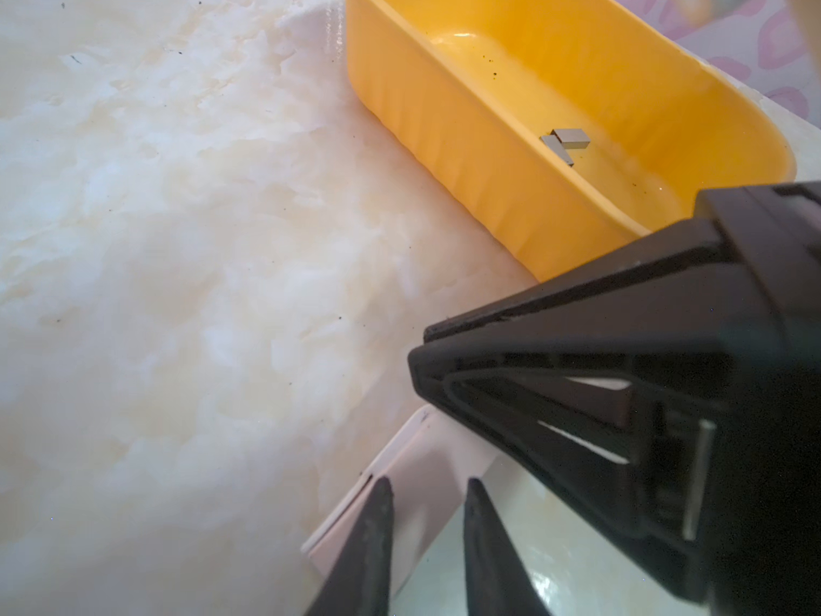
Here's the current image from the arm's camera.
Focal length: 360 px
Lining up the fingers on the yellow tub near (488, 56) means moving them 5 cm right and 11 cm up.
Counting only the direction the gripper points, the yellow tub near (488, 56) is ahead of the jaw tips by 27 cm.
